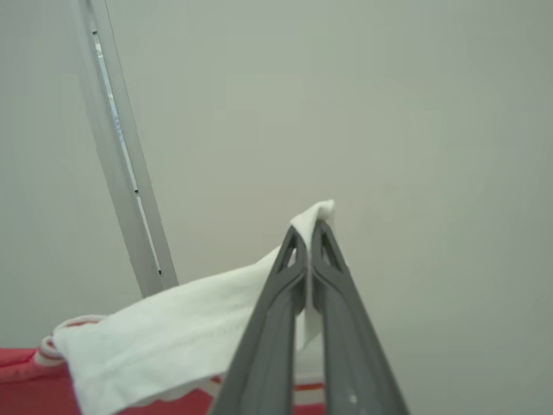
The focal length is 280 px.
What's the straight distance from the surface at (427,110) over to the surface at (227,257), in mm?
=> 451 mm
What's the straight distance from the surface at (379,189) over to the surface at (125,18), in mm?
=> 531 mm
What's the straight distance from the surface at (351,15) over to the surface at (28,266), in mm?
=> 784 mm
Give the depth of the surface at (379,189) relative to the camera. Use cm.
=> 50.5 cm
